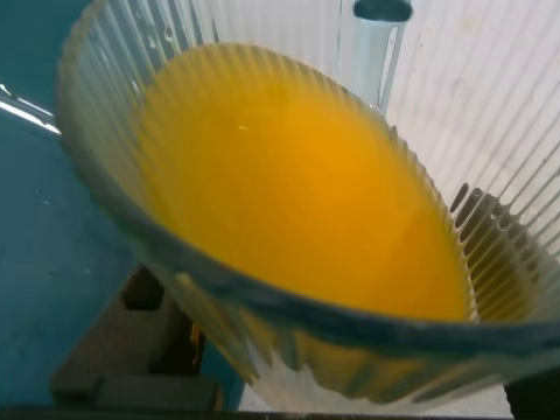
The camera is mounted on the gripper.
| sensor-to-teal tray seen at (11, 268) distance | 0.192 m |
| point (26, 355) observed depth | 0.183 m |
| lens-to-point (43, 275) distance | 0.199 m |
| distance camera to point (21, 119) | 0.214 m |
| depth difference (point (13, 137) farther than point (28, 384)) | 0.030 m |
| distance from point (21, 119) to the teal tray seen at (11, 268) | 0.080 m |
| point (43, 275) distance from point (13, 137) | 0.075 m |
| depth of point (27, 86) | 0.212 m |
